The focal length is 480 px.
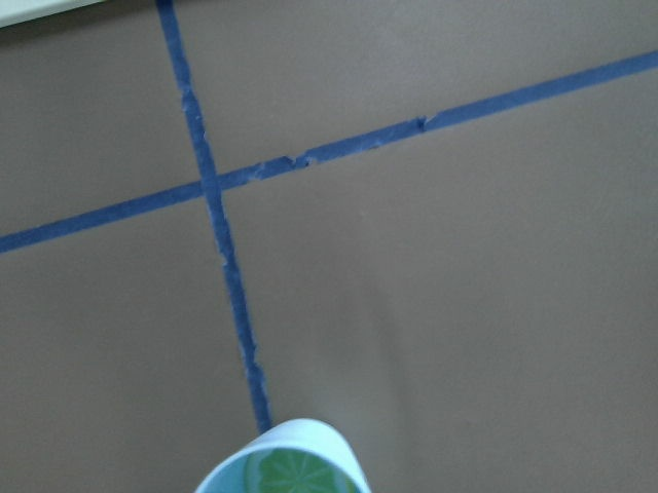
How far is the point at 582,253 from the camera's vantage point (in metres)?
0.264

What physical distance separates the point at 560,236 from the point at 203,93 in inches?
8.80

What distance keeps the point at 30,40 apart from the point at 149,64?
0.261 feet

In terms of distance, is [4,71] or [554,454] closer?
[554,454]

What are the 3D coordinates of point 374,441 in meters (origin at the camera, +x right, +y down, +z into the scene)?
(0.024, 0.107, 0.258)

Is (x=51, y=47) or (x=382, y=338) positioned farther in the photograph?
(x=51, y=47)

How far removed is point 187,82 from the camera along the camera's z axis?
0.941ft

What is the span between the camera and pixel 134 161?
283 mm

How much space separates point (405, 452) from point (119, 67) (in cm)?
28.0

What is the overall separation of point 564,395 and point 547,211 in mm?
101

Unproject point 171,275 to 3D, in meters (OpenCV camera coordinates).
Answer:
(-0.092, 0.018, 0.274)

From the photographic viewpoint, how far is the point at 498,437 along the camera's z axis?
0.255m

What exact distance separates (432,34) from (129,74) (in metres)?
0.185

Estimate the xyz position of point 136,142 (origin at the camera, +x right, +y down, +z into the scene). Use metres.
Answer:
(-0.116, -0.061, 0.284)

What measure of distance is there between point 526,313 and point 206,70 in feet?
0.768

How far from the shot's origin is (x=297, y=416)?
261mm

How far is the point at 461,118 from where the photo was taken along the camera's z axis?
276 mm

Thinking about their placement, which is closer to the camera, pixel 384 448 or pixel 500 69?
pixel 384 448

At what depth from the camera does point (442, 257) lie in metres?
0.267

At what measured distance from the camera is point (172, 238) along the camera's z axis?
276mm

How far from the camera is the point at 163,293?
27.3cm
